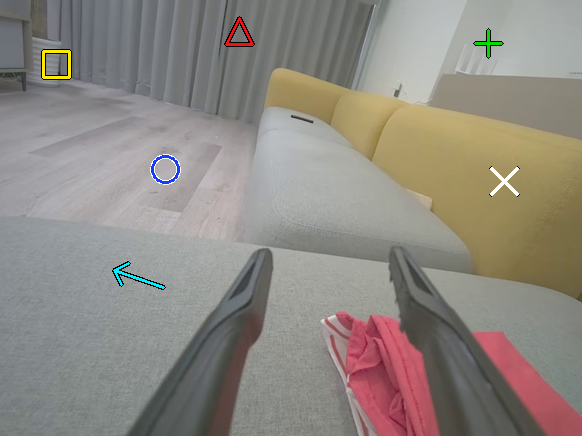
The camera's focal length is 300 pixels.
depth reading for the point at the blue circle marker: 1.6 m
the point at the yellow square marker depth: 2.7 m
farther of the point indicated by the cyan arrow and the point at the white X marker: the point at the white X marker
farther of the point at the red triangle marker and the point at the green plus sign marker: the point at the red triangle marker
